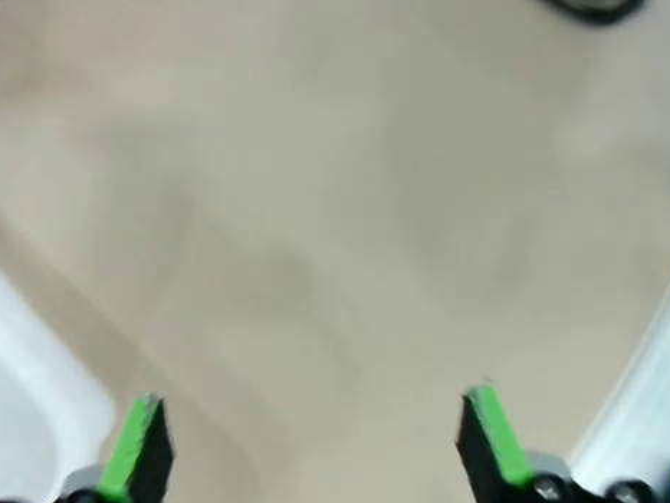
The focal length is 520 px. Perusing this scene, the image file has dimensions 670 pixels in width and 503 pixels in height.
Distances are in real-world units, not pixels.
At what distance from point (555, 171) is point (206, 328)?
10.67 inches

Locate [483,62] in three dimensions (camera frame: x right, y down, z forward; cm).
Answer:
(11.2, -14.2, 36.4)

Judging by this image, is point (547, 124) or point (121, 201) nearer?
point (121, 201)

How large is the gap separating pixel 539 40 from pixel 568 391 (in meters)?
0.27

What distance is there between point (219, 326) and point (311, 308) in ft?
0.20

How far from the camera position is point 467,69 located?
362 mm

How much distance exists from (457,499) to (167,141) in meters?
0.32

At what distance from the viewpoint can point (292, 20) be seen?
0.36m

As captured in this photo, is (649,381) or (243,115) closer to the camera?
(243,115)

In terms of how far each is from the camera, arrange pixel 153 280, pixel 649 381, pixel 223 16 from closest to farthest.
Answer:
pixel 153 280, pixel 223 16, pixel 649 381

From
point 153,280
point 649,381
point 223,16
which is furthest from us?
point 649,381

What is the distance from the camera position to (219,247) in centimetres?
33.6

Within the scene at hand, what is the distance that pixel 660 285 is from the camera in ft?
1.17

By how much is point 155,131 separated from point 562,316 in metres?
0.32

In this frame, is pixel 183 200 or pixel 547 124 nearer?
pixel 183 200

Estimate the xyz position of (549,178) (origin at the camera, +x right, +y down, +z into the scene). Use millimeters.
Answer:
(157, -54, 358)

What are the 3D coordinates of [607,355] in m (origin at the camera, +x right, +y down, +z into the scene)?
(0.204, 0.076, 0.347)

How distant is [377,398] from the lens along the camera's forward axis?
33.2cm

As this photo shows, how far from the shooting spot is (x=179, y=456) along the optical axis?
318 millimetres

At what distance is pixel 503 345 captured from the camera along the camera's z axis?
34.2 centimetres

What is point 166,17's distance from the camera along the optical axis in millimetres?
352

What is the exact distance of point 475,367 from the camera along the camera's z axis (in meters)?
0.34

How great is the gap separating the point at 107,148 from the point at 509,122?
11.37 inches
